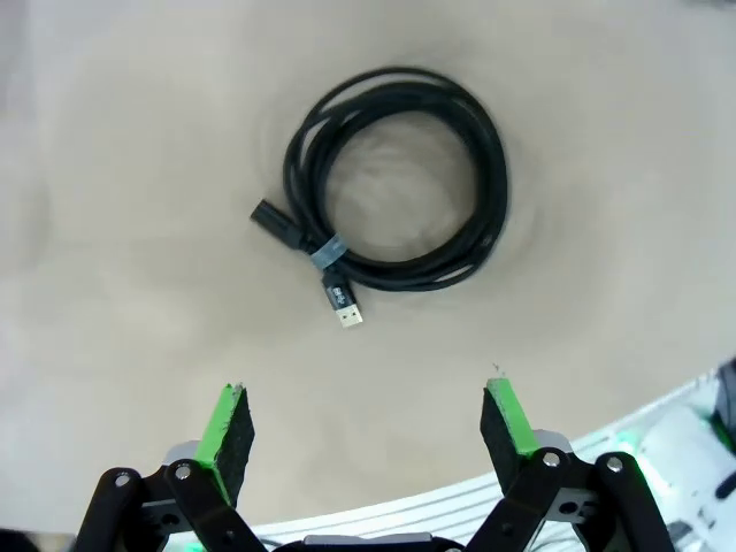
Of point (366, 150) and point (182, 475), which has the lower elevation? point (366, 150)
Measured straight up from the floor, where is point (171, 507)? 16.9cm
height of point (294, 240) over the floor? 1.8cm
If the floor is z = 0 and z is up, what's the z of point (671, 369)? 0.0cm
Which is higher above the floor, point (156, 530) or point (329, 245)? point (156, 530)
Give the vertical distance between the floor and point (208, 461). 15.6cm
